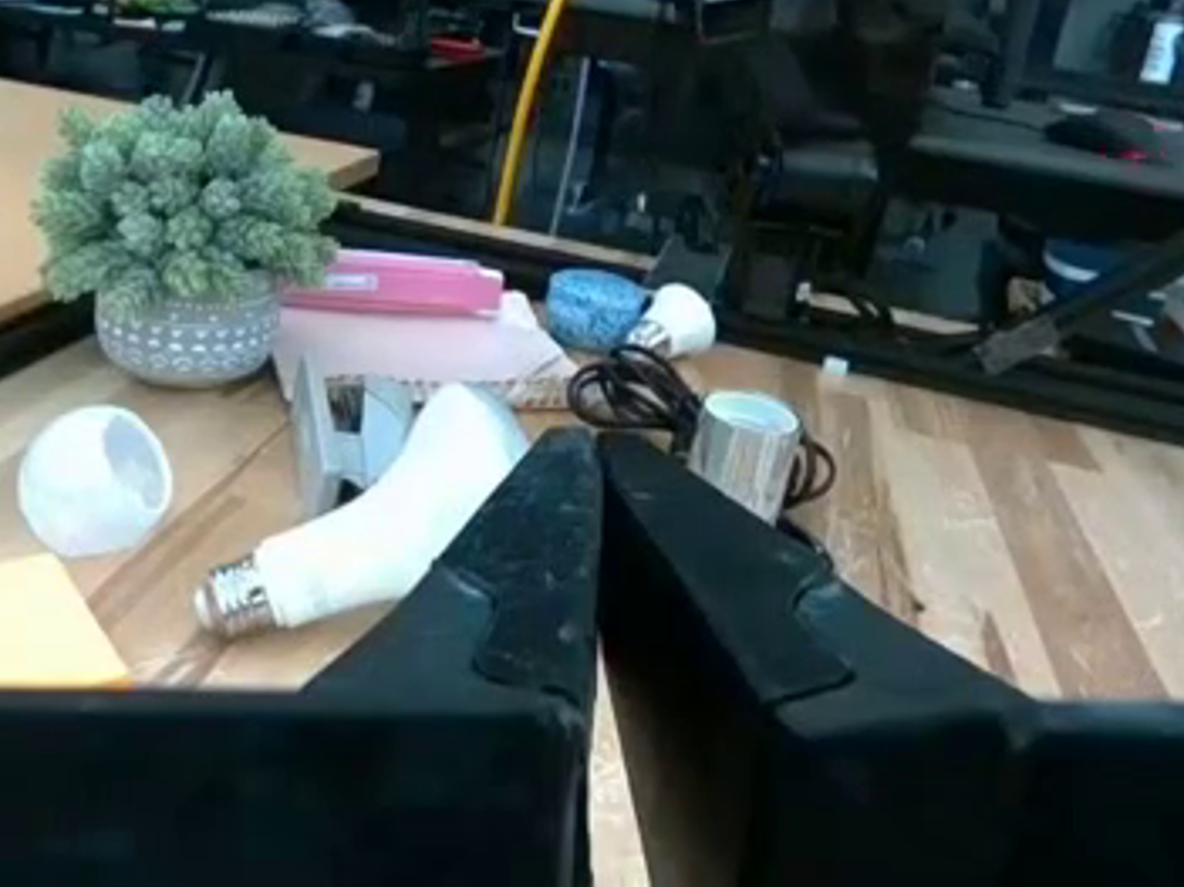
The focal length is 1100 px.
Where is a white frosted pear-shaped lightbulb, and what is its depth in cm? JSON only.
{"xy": [349, 561], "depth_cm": 38.2}
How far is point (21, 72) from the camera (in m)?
2.32
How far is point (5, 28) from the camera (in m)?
2.28
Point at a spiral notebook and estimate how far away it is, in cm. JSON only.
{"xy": [494, 352], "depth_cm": 64.2}
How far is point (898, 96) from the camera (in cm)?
65.5
